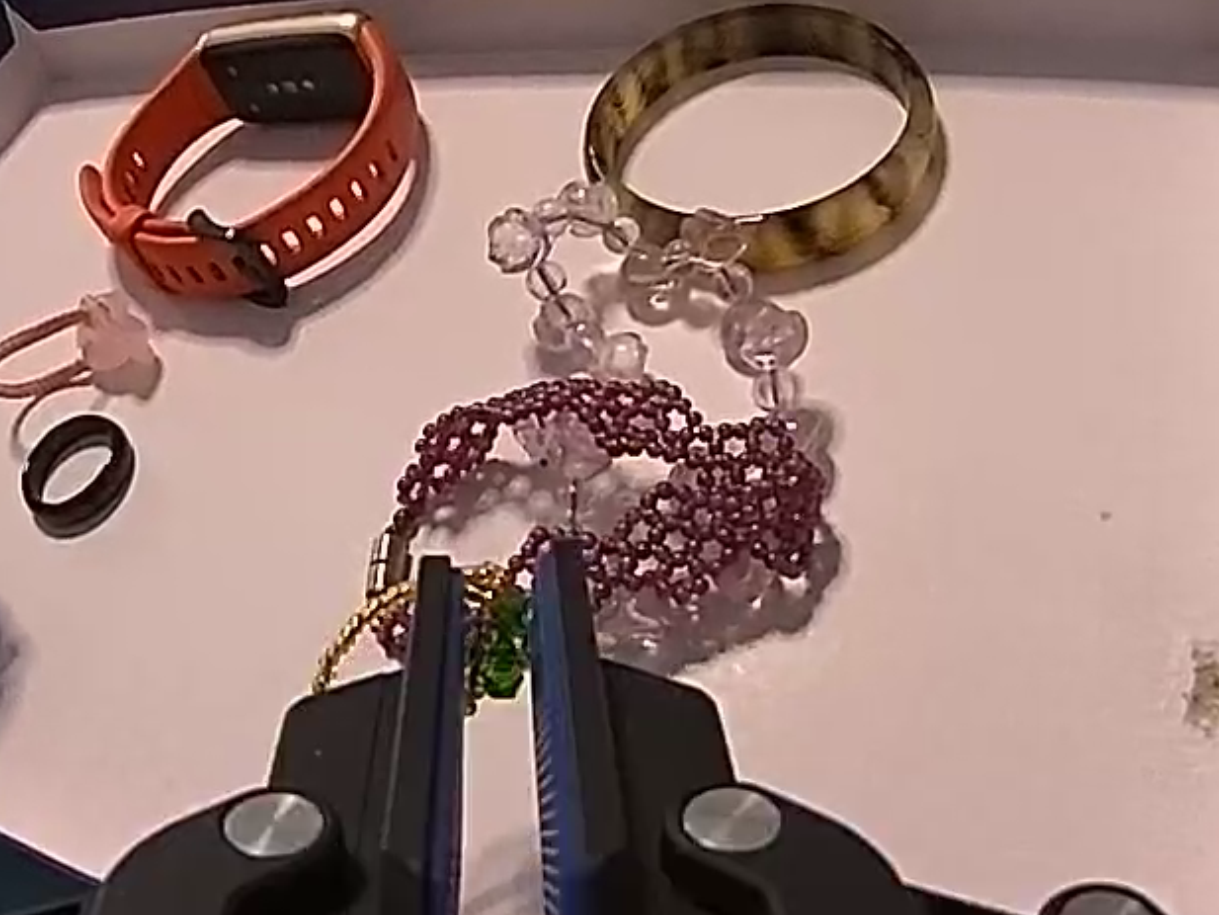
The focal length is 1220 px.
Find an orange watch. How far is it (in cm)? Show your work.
Location: (299, 72)
Edge pixels: (141, 275), (384, 32)
Size in the image = √((384 - 141)² + (275 - 32)²) = 344 px
Physical size ≈ 6.6 cm
Distance from the camera = focal length × physical size / size in the image = 1220 × 6.6 / 344 = 23.4 cm
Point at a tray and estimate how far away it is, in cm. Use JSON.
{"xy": [1089, 641], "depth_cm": 13.3}
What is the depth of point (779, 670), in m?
0.145
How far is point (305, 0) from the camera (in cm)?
26.3
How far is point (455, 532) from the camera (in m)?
0.174
